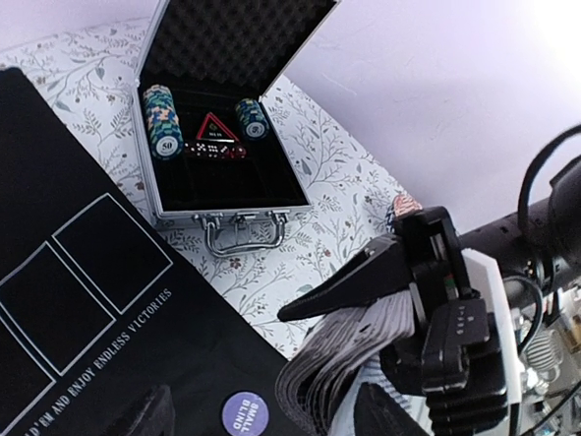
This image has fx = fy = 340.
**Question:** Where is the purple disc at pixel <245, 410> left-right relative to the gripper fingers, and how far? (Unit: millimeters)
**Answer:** 18 mm left to line up with the purple disc at pixel <245, 410>.

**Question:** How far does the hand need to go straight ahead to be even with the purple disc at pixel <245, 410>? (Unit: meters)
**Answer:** About 0.119 m, forward only.

